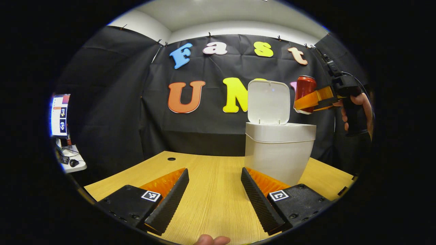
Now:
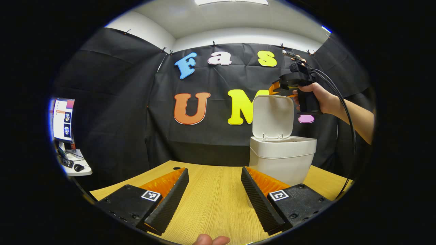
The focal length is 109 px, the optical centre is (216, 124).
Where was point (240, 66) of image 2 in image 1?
[236, 55]
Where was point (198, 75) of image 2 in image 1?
[192, 64]
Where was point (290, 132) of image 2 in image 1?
[287, 118]
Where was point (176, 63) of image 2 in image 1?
[171, 54]
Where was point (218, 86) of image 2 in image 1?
[213, 75]
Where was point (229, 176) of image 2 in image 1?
[224, 166]
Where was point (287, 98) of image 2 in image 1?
[283, 84]
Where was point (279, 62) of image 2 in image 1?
[275, 53]
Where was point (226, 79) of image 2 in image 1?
[221, 68]
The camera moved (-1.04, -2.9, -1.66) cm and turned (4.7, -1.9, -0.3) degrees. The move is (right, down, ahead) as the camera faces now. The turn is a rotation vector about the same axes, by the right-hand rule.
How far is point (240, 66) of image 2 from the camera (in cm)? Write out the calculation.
In image 1: (236, 55)
Lens distortion: too large to triangulate
Depth by eye ≈ 77.6 cm
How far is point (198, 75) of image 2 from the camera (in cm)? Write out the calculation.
In image 1: (192, 64)
Lens distortion: too large to triangulate
Depth by eye ≈ 82.0 cm
